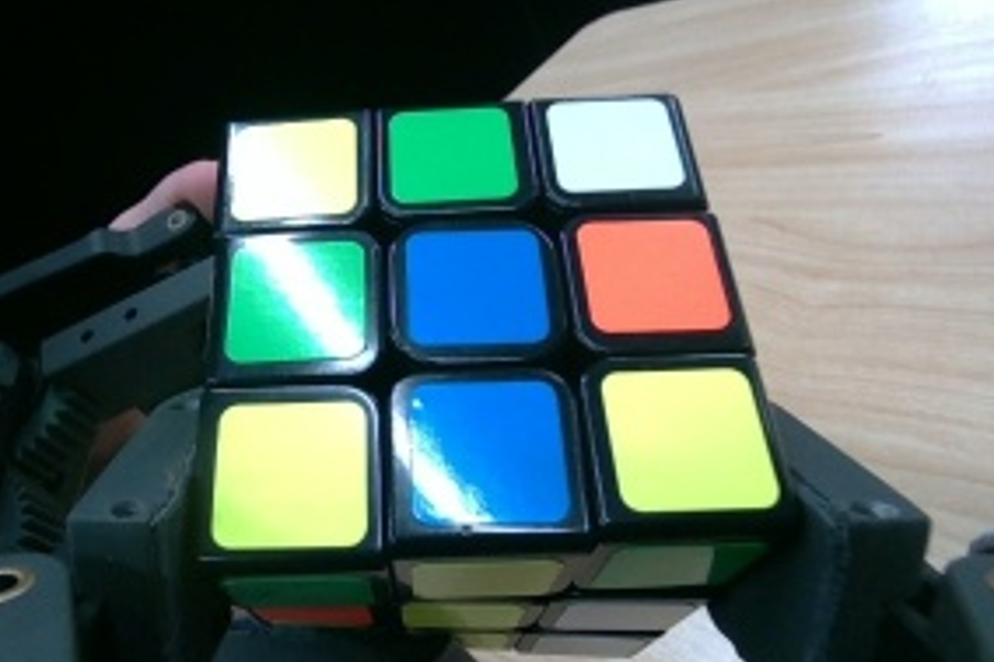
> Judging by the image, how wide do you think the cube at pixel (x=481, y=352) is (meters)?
0.016 m
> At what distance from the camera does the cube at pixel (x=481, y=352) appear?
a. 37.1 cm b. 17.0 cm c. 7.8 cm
c
